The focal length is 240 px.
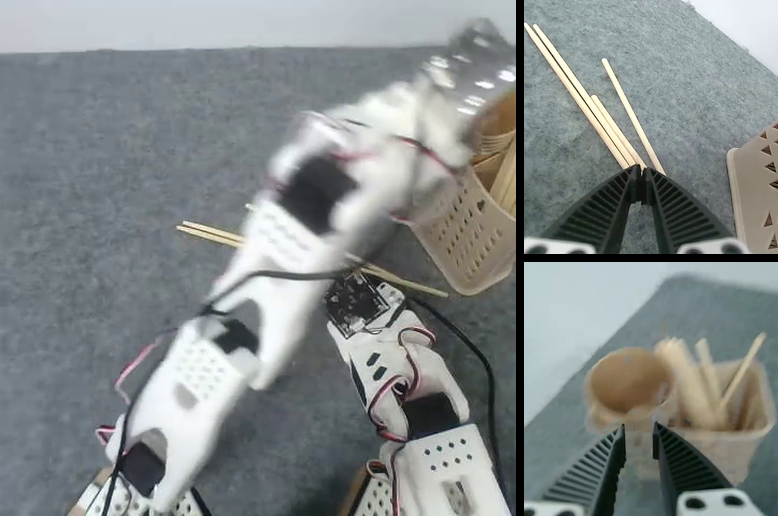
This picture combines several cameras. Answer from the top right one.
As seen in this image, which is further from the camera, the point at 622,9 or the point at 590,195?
the point at 622,9

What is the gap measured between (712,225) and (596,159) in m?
0.125

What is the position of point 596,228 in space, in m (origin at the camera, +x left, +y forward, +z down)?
(0.019, 0.086, 0.036)

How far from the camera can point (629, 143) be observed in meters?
0.211

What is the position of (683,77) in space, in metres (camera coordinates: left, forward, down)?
(-0.039, 0.291, -0.061)

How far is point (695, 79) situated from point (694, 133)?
84mm

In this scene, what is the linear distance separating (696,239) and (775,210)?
5.06 inches

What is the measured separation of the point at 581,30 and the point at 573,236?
235 mm

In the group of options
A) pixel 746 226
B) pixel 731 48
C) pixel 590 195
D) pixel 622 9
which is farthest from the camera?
pixel 731 48

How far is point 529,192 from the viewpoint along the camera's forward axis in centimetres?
16.2

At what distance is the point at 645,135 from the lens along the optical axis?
22.2cm

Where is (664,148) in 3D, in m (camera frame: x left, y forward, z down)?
(-0.013, 0.223, 0.020)

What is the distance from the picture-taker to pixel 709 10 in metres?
0.392

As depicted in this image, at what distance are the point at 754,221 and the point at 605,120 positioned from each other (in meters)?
0.151

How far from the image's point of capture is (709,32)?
14.93 inches

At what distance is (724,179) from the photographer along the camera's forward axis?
0.232 meters

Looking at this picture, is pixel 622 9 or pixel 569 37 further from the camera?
pixel 622 9

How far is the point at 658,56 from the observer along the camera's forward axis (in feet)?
0.963

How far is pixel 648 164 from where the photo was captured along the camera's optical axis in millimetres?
207

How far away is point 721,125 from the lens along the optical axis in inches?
10.72

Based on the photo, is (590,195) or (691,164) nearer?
(590,195)

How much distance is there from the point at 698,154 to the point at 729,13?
269mm

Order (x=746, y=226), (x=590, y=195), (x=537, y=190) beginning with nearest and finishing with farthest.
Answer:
(x=590, y=195)
(x=537, y=190)
(x=746, y=226)
